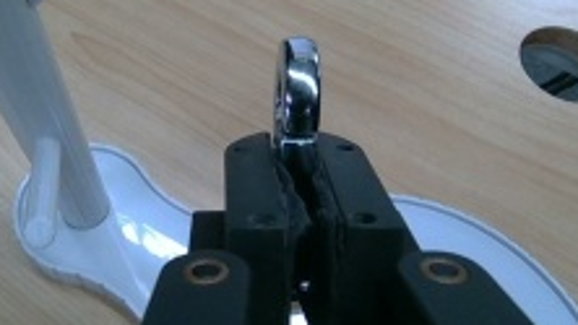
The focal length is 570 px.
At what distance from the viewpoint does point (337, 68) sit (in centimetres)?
29.3

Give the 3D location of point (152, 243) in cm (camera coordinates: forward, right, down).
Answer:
(22.7, -5.6, 3.3)

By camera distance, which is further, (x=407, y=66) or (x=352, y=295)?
(x=407, y=66)

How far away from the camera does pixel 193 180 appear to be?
10.05 inches

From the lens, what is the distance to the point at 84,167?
19.2 cm

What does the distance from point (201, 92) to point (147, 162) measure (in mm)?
46

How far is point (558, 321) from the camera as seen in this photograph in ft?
0.769

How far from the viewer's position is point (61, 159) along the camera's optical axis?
0.581 feet

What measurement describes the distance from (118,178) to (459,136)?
0.536ft

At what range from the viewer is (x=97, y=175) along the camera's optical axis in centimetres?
20.6

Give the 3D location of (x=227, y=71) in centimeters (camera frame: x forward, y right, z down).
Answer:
(28.5, -3.1, -4.6)

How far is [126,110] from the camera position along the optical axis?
0.876 ft

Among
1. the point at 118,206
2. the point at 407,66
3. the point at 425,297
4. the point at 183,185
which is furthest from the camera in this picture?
the point at 407,66

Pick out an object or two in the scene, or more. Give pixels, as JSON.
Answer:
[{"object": "shiny metal ring", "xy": [298, 94]}]

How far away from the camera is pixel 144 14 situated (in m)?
0.295

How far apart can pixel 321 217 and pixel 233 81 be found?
8.03 inches

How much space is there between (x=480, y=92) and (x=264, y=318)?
0.809ft

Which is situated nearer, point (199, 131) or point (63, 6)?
point (199, 131)
